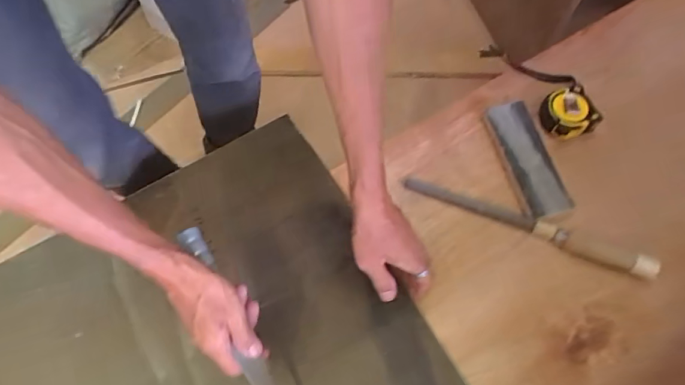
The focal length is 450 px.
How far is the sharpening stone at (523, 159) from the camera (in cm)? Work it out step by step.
Edge pixels: (498, 104), (554, 218)
Real size ≈ 18.2 cm
Size in pixels = √((554 - 498)² + (218 - 104)²) = 127 px
Distance from the camera = focal length × real size / size in pixels = 450 × 18.2 / 127 = 64.5 cm
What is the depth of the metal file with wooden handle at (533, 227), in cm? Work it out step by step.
Edge pixels: (402, 184), (660, 273)
Real size ≈ 37.8 cm
Size in pixels = √((660 - 402)² + (273 - 184)²) = 273 px
Distance from the camera = focal length × real size / size in pixels = 450 × 37.8 / 273 = 62.3 cm
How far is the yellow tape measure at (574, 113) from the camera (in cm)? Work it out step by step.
Edge pixels: (538, 114), (602, 115)
Real size ≈ 9.4 cm
Size in pixels = √((602 - 538)² + (115 - 114)²) = 64 px
Distance from the camera = focal length × real size / size in pixels = 450 × 9.4 / 64 = 66.1 cm
